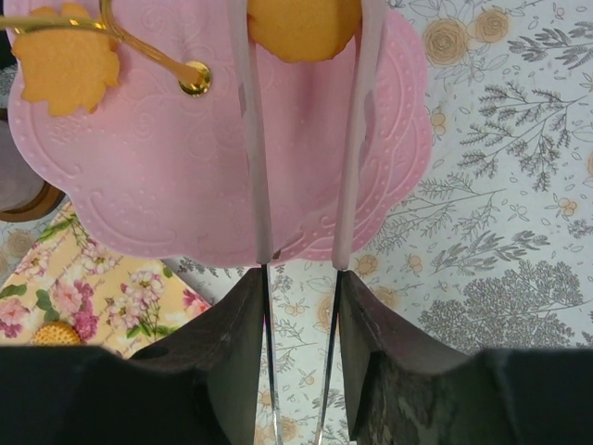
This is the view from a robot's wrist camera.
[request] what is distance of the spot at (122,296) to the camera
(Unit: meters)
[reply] Close to 0.406 m.
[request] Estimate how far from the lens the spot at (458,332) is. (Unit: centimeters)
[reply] Somewhere near 38.1 cm.
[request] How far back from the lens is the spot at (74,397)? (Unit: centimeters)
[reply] Depth: 3.2 cm.
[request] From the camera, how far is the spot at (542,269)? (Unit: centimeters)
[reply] It's about 36.4 cm away.
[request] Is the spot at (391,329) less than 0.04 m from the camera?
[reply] No
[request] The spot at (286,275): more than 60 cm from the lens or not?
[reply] No
